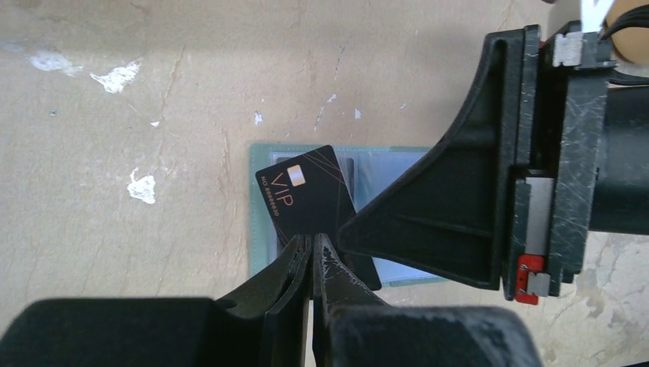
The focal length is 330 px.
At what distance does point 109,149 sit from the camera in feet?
0.65

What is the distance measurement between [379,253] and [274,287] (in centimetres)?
9.4

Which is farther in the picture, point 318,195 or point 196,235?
point 196,235

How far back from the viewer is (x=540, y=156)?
0.401 feet

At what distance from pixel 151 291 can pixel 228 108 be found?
0.13m

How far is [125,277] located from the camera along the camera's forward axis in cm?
20.2

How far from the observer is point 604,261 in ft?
0.99

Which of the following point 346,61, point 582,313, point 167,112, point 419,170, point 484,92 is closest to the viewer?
point 484,92

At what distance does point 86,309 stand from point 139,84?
209mm

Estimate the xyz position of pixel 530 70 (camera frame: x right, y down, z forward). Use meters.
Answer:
(0.070, -0.040, 0.113)

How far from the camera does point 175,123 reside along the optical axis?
208mm

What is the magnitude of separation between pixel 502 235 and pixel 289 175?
0.11m

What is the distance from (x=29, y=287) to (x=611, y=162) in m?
0.29

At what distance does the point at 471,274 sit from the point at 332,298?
3.56 inches

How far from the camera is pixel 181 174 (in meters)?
0.21

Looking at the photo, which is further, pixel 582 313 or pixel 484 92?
pixel 582 313

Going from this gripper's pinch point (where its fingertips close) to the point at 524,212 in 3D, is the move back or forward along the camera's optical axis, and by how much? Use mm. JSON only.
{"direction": "back", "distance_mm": 33}

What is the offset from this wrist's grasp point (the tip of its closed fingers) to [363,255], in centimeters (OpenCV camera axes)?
(2.6, 1.2, 3.0)

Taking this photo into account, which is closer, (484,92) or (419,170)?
(484,92)

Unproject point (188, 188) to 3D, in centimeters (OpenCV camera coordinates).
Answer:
(-9.1, 0.1, 21.1)

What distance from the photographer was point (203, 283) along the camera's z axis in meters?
0.21

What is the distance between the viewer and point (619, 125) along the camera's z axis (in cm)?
10.9

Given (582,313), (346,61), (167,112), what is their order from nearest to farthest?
(167,112)
(346,61)
(582,313)

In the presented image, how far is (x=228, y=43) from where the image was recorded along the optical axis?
216 millimetres

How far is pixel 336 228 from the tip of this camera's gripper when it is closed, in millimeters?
41

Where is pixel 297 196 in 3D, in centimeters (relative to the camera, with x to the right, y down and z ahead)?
(-1.9, 0.5, 19.0)

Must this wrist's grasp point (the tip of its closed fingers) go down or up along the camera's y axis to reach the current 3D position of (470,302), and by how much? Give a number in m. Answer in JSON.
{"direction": "down", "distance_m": 0.069}
